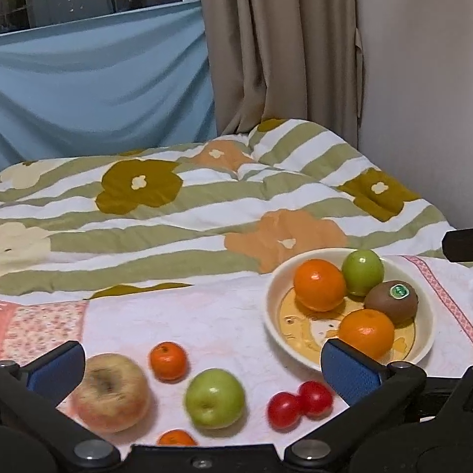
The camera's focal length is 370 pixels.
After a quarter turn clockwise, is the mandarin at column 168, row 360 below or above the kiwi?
above

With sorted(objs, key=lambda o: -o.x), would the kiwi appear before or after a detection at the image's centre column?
before

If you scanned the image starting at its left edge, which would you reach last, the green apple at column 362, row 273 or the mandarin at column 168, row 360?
the green apple

